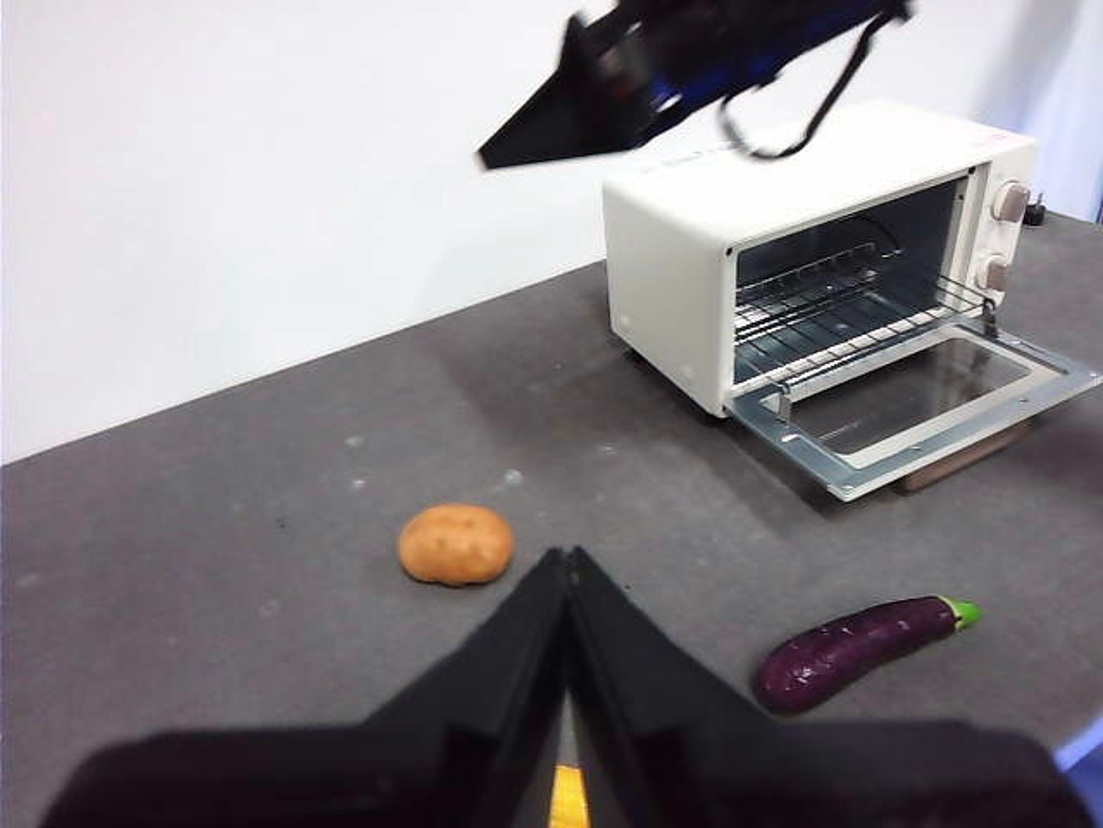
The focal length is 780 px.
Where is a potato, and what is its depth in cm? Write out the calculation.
Position in the image: (457, 545)
Edge pixels: (397, 545), (514, 545)
Size in pixels = 514 − 397 = 117 px
Physical size ≈ 9.3 cm
Distance from the camera = focal length × physical size / size in pixels = 780 × 9.3 / 117 = 62.0 cm
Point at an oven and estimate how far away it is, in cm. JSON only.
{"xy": [785, 183], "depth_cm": 69.4}
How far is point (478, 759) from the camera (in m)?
0.066
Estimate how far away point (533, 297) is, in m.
1.009
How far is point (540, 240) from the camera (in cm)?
102.9
